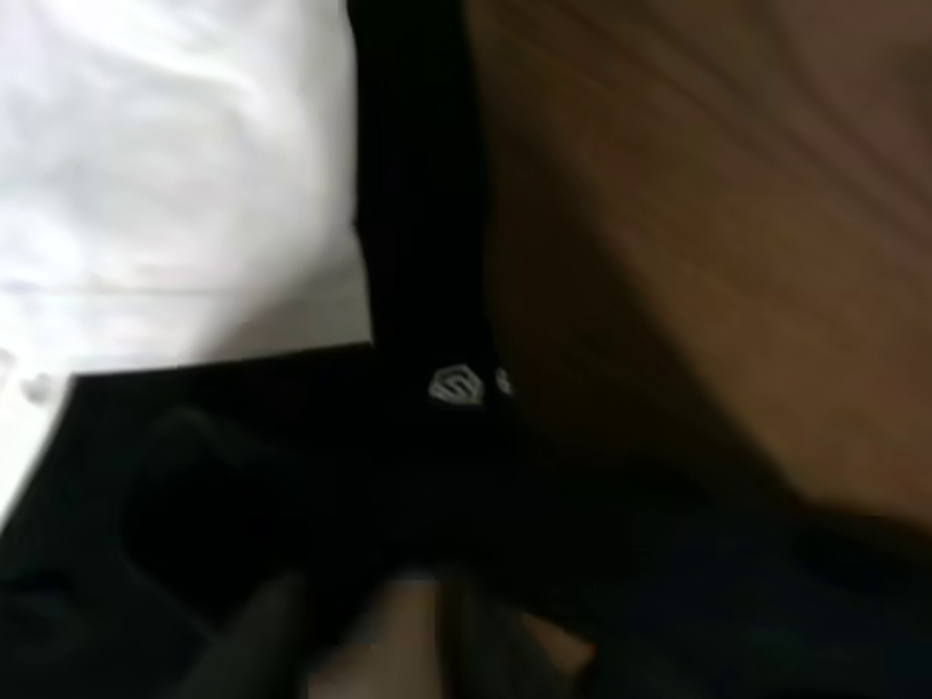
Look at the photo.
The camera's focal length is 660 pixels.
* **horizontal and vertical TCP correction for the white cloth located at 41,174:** left 4.3 inches, then up 1.4 inches
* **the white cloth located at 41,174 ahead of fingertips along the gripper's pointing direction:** 5.7 inches
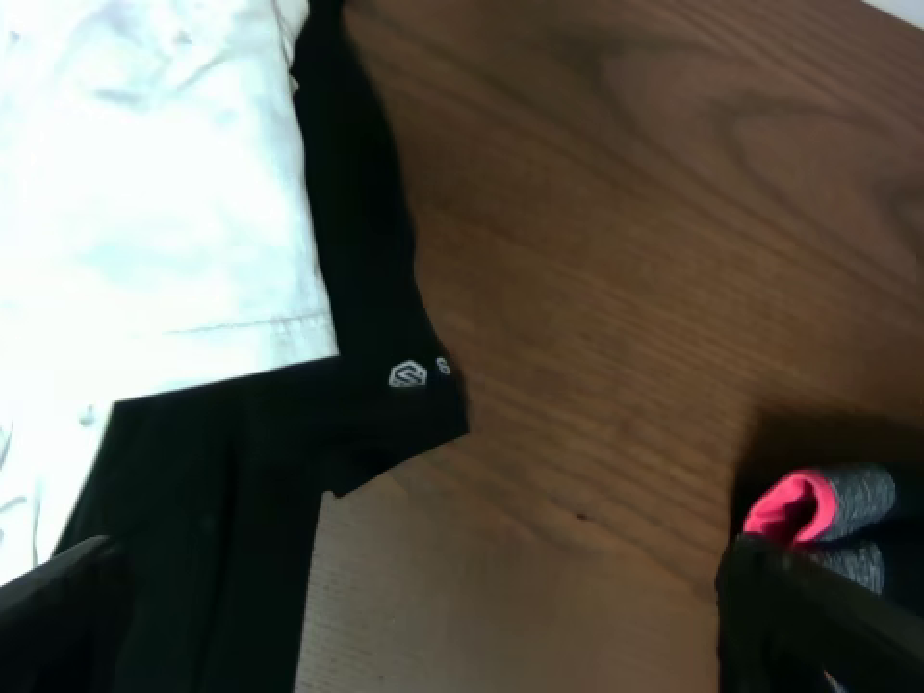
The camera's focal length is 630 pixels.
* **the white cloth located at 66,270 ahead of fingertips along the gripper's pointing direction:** 7.4 inches
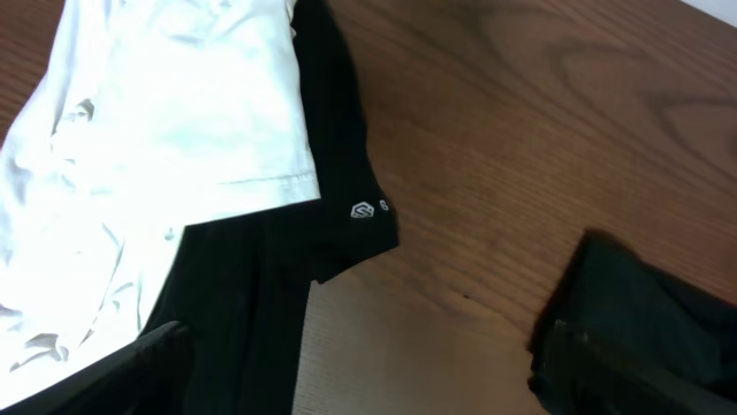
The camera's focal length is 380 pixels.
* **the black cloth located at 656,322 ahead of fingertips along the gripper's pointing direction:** 7.6 inches
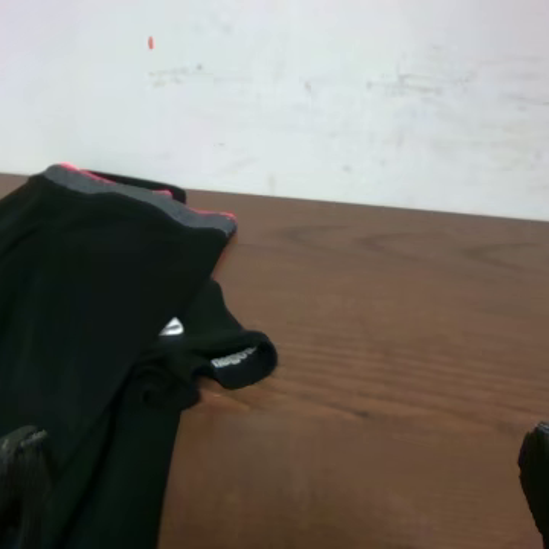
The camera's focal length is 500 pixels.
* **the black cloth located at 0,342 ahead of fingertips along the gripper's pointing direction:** 7.5 inches
